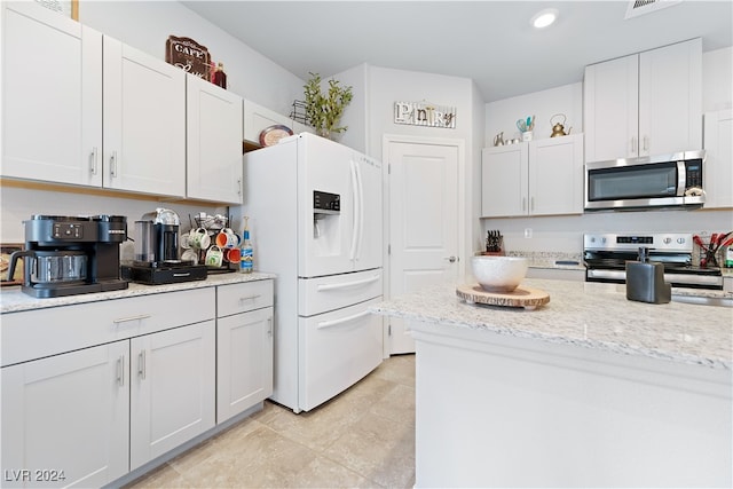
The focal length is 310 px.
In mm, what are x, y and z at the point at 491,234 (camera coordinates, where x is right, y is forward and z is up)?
(1490, 3658, 122)

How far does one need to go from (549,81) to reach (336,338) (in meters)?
3.39

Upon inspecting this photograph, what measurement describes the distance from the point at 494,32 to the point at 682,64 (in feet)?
5.31

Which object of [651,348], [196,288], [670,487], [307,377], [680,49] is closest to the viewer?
[651,348]

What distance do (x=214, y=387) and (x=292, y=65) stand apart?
278cm

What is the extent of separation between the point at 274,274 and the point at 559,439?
5.71 feet

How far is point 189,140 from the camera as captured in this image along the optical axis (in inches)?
75.1

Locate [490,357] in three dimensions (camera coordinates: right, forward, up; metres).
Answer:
(0.40, 1.00, -0.37)

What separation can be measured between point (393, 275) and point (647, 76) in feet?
9.32

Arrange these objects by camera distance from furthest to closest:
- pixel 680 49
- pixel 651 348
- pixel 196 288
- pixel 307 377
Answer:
pixel 680 49, pixel 307 377, pixel 196 288, pixel 651 348

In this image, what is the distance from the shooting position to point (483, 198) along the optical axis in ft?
11.7

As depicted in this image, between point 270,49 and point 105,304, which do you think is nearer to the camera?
point 105,304

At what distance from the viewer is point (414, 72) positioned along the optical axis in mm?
3066

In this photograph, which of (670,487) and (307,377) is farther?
(307,377)

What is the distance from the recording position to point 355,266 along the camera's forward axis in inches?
92.9

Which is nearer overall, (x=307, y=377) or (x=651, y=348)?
(x=651, y=348)

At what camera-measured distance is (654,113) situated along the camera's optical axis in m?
2.69

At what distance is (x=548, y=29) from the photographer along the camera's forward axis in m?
2.44

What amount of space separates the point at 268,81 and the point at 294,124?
53 centimetres

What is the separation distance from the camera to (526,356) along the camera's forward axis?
0.94m

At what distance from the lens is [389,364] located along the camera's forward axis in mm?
2846

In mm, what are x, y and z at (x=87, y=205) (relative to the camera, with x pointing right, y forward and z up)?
(-1583, 1748, 221)

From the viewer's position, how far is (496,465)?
1.00 metres
